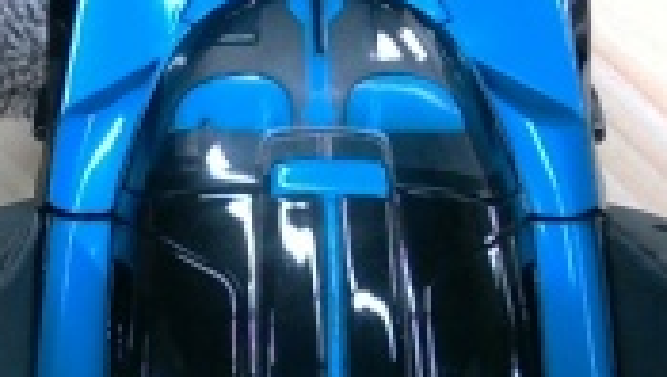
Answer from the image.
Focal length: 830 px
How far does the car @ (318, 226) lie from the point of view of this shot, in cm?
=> Looks like 8.1 centimetres.
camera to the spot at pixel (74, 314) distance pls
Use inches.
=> I'd say 3.0 inches.
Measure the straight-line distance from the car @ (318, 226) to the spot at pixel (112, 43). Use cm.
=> Somewhere around 2.9 centimetres.
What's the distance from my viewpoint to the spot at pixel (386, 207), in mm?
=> 82 millimetres, roughly.
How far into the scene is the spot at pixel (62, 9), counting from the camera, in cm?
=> That's 9.0 centimetres.
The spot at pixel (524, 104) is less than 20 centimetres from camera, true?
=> Yep.
